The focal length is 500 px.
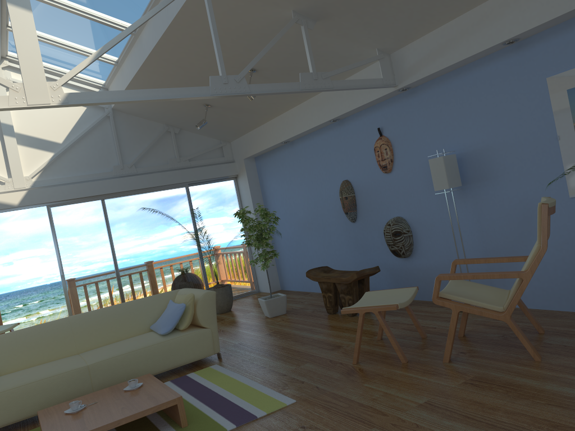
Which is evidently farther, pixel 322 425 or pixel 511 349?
pixel 511 349

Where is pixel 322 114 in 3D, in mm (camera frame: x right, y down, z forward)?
(417, -1224, 6015)

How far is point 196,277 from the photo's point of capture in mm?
7828

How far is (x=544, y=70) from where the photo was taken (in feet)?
12.6

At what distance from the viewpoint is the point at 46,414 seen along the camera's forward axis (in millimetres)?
3359

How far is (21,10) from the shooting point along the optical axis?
3.28 m

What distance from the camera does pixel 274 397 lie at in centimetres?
340

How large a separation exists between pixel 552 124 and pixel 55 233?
6133 millimetres

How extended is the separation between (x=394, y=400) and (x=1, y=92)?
6438 millimetres

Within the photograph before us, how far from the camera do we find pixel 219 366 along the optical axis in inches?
172

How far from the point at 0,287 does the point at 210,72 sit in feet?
31.1

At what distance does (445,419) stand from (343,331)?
7.10 feet

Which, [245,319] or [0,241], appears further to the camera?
[0,241]

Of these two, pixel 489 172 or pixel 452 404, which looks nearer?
pixel 452 404

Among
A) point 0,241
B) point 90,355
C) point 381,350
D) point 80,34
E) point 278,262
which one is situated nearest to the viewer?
point 381,350

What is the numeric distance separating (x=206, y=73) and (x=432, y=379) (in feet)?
13.9

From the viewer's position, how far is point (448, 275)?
335cm

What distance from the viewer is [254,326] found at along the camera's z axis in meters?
5.76

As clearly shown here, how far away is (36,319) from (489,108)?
1203cm

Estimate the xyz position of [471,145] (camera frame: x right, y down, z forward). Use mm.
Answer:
(1671, -638, 4510)

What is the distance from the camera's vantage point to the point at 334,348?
4.27m

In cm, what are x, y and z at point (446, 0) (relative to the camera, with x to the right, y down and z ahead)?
(127, -172, 398)

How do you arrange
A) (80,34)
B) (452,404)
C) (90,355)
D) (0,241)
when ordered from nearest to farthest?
(452,404) < (90,355) < (80,34) < (0,241)
